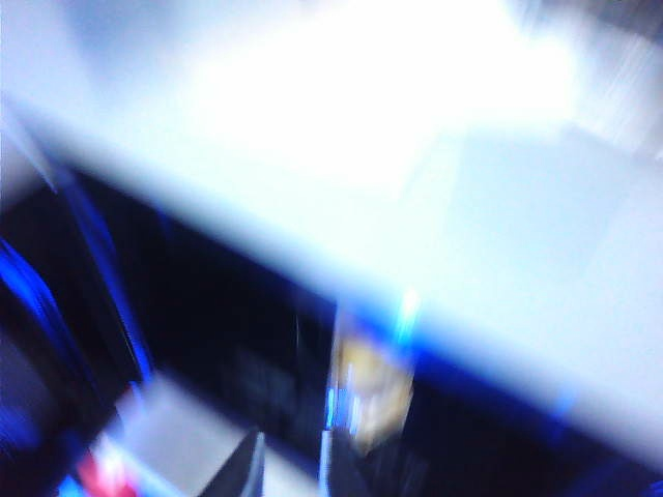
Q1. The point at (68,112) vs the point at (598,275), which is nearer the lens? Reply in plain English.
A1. I'd say the point at (598,275).

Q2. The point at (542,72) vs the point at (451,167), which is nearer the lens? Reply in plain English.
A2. I'd say the point at (451,167).

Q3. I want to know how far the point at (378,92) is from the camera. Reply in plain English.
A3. I'd estimate 10 in.

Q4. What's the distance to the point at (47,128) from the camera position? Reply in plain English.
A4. Roughly 9 in from the viewpoint.

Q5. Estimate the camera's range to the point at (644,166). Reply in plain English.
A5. 9 in from the camera.

